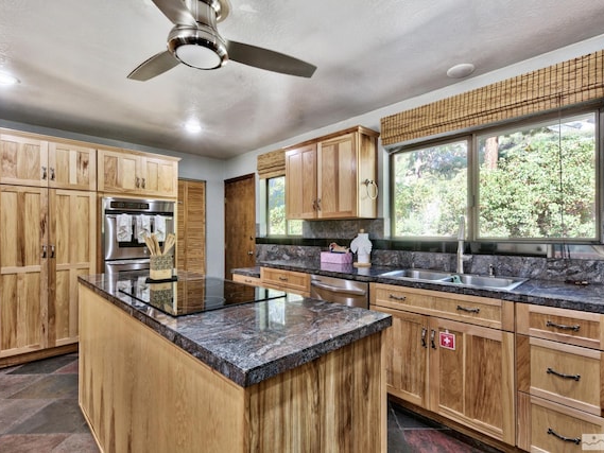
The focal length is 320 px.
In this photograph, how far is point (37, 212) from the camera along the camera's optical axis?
10.1 feet

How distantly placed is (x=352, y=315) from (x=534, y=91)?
2018mm

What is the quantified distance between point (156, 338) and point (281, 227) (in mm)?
3151

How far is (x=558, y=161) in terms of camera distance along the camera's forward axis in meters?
2.11

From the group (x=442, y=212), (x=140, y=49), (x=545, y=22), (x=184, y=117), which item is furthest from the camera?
(x=184, y=117)

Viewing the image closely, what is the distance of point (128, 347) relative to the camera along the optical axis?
1387 millimetres

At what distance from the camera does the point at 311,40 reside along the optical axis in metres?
1.97

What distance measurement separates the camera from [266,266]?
131 inches

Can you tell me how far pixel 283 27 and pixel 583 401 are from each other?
2.48 metres

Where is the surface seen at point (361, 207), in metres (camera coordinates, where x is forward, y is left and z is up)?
(2.91, -0.55, 0.18)

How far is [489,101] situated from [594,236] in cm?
113

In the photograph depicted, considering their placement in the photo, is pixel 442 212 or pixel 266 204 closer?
pixel 442 212

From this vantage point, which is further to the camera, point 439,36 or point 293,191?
point 293,191

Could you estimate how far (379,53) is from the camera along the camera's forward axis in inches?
82.5

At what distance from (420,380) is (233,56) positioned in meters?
2.23

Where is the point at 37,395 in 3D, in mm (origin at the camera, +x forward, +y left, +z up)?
(2498, 2039, -1303)

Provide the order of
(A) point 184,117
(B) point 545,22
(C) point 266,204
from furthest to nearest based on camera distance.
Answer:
(C) point 266,204 > (A) point 184,117 > (B) point 545,22

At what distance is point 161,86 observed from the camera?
2.60 meters

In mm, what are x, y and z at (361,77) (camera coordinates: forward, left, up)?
(2442, -464, 1156)

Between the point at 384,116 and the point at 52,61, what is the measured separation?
2.65 m

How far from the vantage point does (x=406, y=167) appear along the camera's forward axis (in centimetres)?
299

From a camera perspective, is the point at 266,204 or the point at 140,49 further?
the point at 266,204

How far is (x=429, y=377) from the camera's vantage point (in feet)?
6.52
